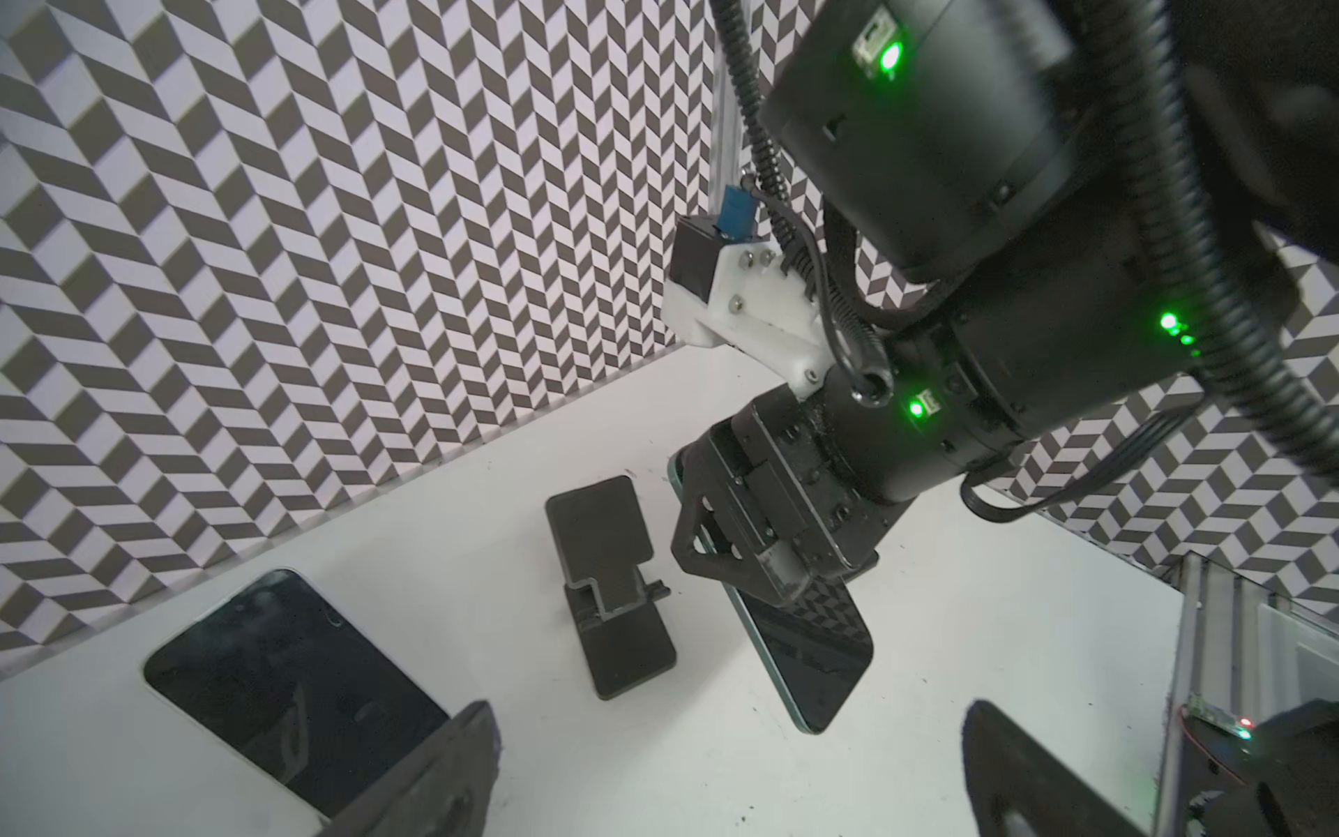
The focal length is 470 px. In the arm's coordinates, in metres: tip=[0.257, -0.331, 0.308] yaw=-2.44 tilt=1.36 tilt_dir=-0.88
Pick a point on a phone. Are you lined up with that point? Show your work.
Phone: pixel (812, 652)
Where the gripper would land, going straight down: below the image
Offset right in the image ~ 0.062 m
Offset up in the image ~ 0.089 m
Image right, in the arm's axes = (cos(yaw), sin(yaw)) = (cos(-2.44), sin(-2.44)) = (-0.764, -0.645)
Image up, in the arm's axes = (-sin(yaw), cos(yaw)) = (0.645, -0.764)
Move = offset right * image right + offset up * image up = 0.062 * (-0.764, -0.645) + 0.089 * (0.645, -0.764) = (0.010, -0.108) m
New position = tip + move = (0.257, -0.331) + (0.010, -0.108) = (0.267, -0.439) m
Distance to move = sqrt(0.010**2 + (-0.108)**2) = 0.108 m
Lined up (within 0.02 m)? 0.108 >= 0.02, so no
